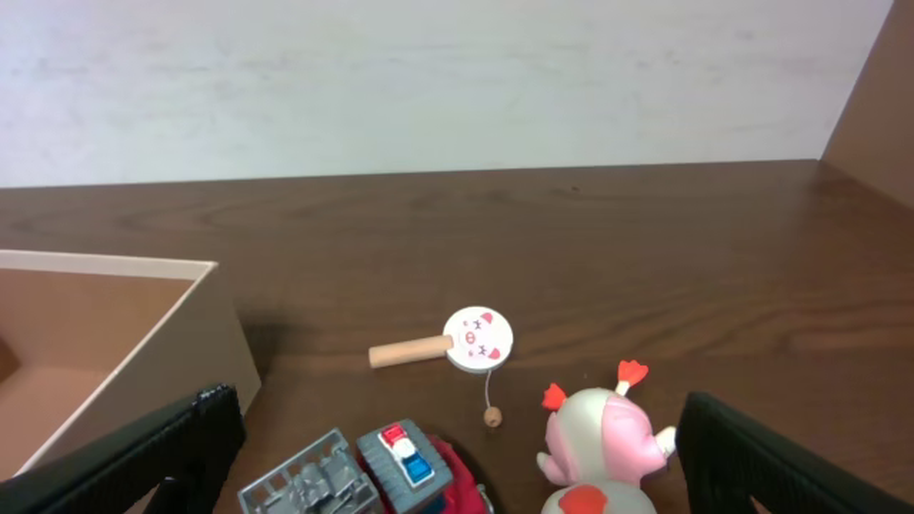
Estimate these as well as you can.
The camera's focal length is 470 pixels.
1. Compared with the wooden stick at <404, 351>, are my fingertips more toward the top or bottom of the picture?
The fingertips are closer to the bottom edge than the wooden stick at <404, 351>.
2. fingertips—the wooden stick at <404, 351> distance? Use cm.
Estimated at 23.3 centimetres.
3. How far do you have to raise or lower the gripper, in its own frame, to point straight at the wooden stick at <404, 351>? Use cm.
You'd move 12.4 centimetres down.
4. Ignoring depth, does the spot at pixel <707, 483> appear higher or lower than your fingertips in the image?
The spot at pixel <707, 483> is lower in the image.
